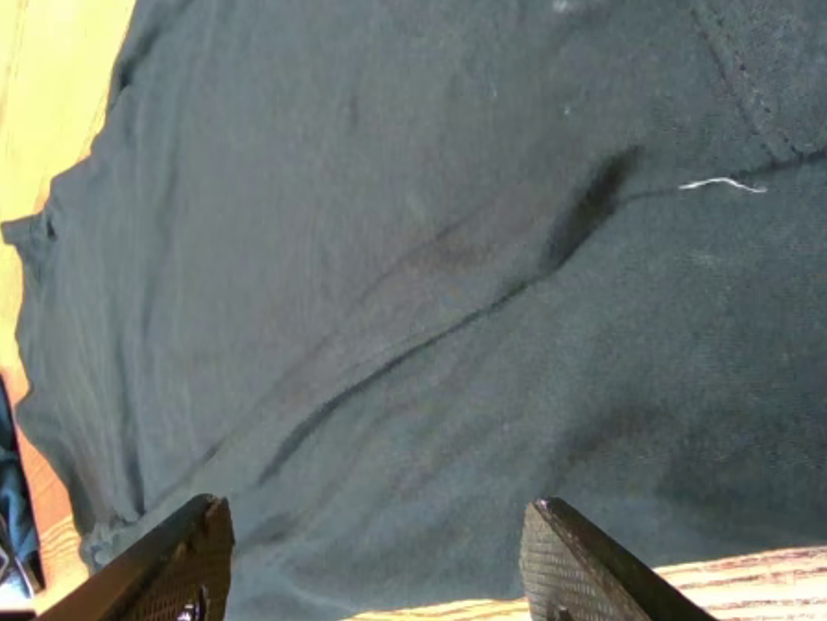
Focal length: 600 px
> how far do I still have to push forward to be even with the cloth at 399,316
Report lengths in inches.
About 4 in
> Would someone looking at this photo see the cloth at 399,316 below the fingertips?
No
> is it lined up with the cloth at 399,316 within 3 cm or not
Yes
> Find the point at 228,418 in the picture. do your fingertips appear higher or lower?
Lower
